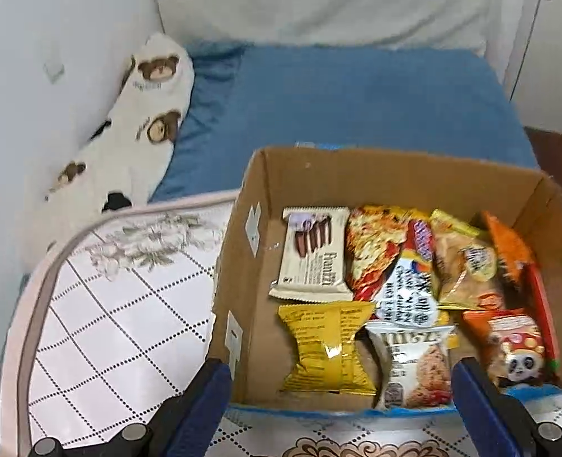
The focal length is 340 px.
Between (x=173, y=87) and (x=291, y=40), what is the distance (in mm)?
572

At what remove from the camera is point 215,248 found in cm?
38.7

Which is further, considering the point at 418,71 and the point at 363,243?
the point at 418,71

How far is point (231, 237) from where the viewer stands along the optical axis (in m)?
0.283

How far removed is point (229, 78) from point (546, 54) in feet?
4.917

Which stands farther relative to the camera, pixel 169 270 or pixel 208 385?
pixel 169 270

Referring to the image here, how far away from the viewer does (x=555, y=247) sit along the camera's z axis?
0.928ft

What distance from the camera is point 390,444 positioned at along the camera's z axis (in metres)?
0.251

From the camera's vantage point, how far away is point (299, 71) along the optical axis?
4.036ft

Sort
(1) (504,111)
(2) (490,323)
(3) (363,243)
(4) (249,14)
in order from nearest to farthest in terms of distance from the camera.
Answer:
(2) (490,323)
(3) (363,243)
(1) (504,111)
(4) (249,14)

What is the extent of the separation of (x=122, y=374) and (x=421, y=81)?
1247 millimetres

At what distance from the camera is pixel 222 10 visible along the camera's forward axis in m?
1.302

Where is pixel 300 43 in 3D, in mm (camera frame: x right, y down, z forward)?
(56, -815, 1373)

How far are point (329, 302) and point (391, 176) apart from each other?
14.9 centimetres

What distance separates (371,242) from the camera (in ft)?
1.117

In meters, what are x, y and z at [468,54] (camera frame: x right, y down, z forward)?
(0.772, -0.791, 1.213)

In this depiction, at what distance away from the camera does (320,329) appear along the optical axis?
0.270 meters

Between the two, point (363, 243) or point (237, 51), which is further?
point (237, 51)

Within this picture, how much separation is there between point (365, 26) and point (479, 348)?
1413 millimetres

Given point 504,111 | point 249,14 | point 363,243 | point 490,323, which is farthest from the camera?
point 249,14

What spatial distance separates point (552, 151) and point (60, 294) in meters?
2.095

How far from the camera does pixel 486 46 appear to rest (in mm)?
1230

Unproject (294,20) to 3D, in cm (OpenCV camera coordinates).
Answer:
(2.2, -90.0, 130.3)
